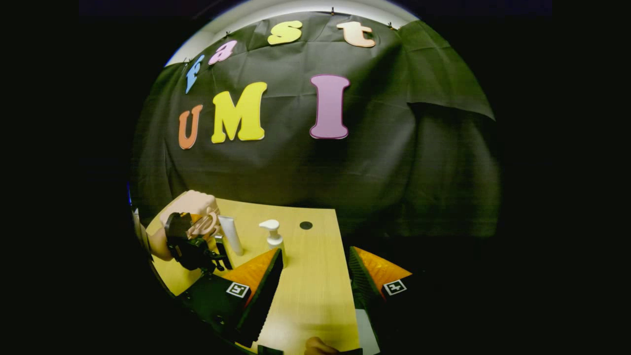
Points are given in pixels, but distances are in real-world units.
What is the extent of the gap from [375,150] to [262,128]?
1.803 ft

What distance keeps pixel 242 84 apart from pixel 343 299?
1.068m

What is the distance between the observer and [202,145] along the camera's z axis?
742 mm

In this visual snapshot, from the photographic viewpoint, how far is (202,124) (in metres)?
0.693

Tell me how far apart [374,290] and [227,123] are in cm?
90.1

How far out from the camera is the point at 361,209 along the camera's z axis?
0.823m

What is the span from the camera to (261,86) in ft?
1.958

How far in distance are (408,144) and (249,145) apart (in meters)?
0.790

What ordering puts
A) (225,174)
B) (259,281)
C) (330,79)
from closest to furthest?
1. (259,281)
2. (330,79)
3. (225,174)

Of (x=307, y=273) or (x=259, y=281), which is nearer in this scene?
(x=259, y=281)

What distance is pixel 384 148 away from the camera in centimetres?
70.2

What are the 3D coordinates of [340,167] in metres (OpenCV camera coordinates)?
(0.131, -0.131, 0.742)

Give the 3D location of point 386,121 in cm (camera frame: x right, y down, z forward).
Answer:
(35.4, -38.4, 64.9)

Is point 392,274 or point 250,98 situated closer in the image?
point 392,274

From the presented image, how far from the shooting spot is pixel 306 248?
0.522 metres

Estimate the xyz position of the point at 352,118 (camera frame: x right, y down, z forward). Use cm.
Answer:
(18.0, -38.1, 64.8)

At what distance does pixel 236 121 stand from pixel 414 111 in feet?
2.977

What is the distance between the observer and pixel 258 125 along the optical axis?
67.8cm

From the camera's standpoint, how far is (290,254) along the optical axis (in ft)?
1.603

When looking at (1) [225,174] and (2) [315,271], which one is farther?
(1) [225,174]

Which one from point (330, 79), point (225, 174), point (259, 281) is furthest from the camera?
point (225, 174)

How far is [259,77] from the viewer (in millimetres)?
574
